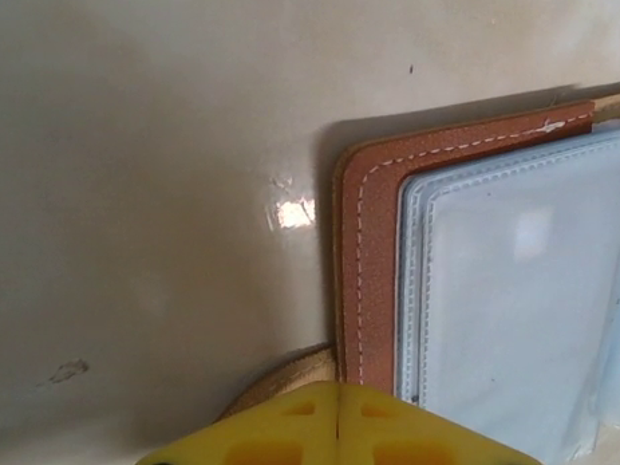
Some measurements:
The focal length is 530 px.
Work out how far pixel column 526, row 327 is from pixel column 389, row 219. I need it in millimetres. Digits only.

45

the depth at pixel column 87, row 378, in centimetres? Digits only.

8.5

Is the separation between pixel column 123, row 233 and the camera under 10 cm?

Yes

